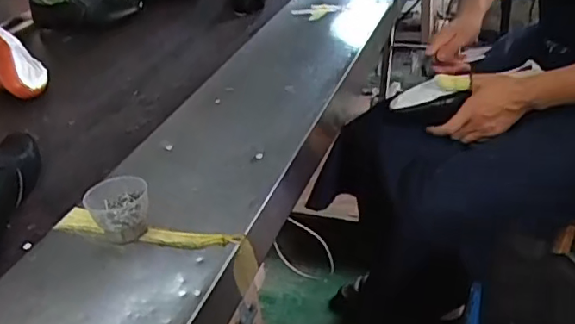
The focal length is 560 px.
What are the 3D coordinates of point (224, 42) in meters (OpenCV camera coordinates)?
(-0.135, -0.257, 1.214)

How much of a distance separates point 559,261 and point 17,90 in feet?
2.931

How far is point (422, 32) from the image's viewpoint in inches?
103.38

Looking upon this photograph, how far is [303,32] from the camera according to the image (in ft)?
3.476

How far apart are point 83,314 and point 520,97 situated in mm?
714

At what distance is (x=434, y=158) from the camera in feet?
3.014

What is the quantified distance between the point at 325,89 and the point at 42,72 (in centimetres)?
59.1

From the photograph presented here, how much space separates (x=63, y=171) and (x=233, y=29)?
0.571 metres

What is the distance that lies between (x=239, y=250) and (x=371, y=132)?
593 mm

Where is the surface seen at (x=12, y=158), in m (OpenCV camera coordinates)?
(-0.361, -0.005, 0.744)

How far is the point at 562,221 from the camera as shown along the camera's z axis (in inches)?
38.14

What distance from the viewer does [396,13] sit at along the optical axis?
140.7 centimetres

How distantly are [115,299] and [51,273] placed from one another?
0.090 m

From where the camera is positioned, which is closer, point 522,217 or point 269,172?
point 269,172

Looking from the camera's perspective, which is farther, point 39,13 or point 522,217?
point 39,13

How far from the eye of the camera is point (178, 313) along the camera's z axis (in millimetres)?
497

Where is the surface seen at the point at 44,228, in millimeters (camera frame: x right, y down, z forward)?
(-307, 84, 714)

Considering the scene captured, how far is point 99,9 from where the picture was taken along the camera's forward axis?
1371 millimetres

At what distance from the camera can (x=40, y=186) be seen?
78.8 centimetres

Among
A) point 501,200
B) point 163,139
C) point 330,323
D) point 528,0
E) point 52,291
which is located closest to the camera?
point 52,291

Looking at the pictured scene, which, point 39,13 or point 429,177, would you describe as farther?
point 39,13

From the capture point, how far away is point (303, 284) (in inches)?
56.72

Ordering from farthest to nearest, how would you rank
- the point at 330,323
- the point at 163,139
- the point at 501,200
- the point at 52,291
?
1. the point at 330,323
2. the point at 501,200
3. the point at 163,139
4. the point at 52,291
